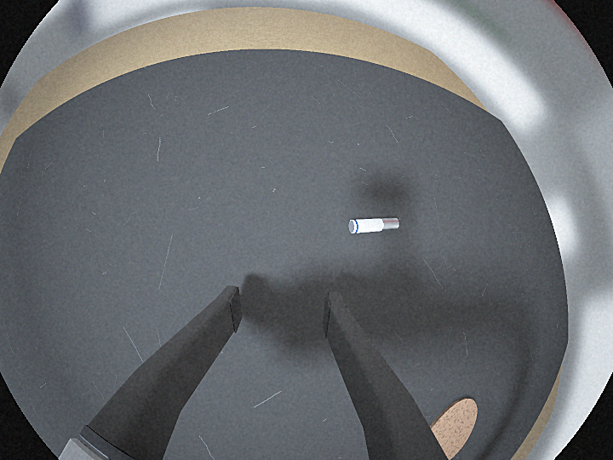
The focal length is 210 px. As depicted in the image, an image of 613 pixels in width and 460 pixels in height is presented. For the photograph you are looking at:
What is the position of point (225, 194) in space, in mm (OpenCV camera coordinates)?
(-62, -27, 151)

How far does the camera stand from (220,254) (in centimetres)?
13.6

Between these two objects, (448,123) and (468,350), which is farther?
(448,123)

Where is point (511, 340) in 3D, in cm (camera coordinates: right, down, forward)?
(30.0, 16.1, 17.1)

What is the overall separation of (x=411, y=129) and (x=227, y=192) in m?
0.248

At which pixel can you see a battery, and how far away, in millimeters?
(373, 225), 159 millimeters

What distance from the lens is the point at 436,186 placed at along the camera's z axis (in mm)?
211

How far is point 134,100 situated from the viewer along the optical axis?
0.162 meters

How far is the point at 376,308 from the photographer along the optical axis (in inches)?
5.81

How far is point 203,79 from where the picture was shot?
0.630 ft

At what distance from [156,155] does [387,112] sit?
279mm

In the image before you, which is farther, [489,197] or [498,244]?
[489,197]

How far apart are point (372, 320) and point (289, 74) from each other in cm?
29.4

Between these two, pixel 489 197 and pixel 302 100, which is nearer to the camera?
pixel 302 100

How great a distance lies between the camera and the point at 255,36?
148.3 cm

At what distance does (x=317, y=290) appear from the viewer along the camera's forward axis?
0.143 meters

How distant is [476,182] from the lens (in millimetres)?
246

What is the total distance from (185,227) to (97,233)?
0.292 ft
